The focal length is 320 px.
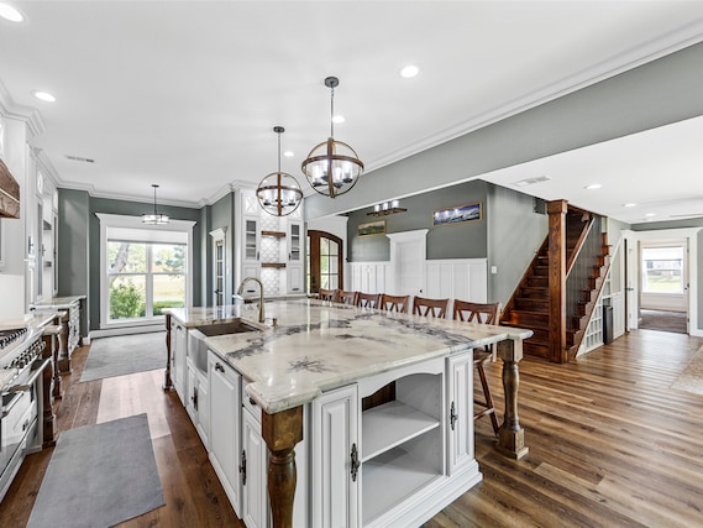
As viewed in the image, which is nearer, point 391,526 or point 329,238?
point 391,526

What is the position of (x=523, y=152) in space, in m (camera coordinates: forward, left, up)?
(3.08, -1.57, 1.03)

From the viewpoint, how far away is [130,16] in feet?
6.23

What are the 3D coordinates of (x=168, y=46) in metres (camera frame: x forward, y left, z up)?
(2.17, 1.26, 1.50)

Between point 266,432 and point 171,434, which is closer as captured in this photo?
point 266,432

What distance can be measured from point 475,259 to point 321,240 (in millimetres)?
3729

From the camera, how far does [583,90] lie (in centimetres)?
270

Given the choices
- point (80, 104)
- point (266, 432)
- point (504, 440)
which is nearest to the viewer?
point (266, 432)

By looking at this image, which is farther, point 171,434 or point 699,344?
point 699,344

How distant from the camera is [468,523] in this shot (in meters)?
1.75

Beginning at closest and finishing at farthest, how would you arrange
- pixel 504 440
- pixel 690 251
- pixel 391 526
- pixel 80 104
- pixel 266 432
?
pixel 266 432
pixel 391 526
pixel 504 440
pixel 80 104
pixel 690 251

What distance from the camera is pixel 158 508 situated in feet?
5.89

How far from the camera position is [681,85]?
227 centimetres

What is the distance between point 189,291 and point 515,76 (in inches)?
277

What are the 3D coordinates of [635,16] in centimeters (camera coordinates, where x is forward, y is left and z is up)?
(207, -172, 150)

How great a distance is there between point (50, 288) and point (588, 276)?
9.00 metres

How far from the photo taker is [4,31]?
1.98 m

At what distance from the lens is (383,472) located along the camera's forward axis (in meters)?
1.88

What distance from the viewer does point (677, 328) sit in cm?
754

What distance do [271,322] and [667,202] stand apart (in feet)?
20.3

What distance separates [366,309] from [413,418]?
1559mm

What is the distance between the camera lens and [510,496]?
1.96 metres

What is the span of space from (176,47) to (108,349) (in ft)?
17.0
